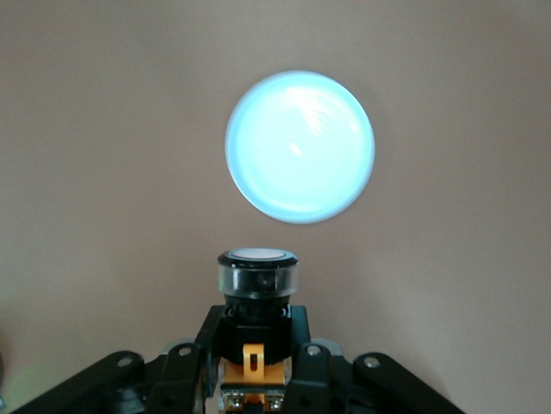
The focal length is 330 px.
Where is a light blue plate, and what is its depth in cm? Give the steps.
Location: (301, 142)
Edge pixels: (300, 72), (300, 222)
Size in the image = 222 - 72 = 150 px
Physical size: about 19.1 cm
Distance = focal length * physical size / size in the image = 330 * 19.1 / 150 = 42.0 cm
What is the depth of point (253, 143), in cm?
44.1
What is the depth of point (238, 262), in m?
0.14
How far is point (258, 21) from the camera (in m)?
0.42
